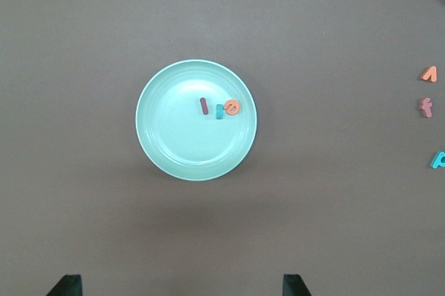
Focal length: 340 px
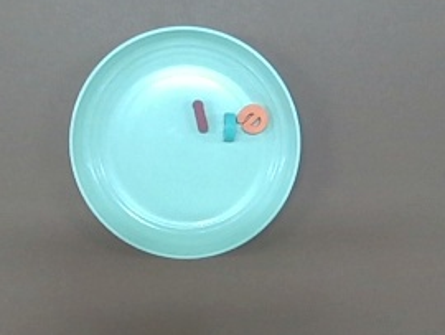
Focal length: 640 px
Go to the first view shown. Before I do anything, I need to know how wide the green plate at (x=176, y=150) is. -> Around 198 mm, I'd say.
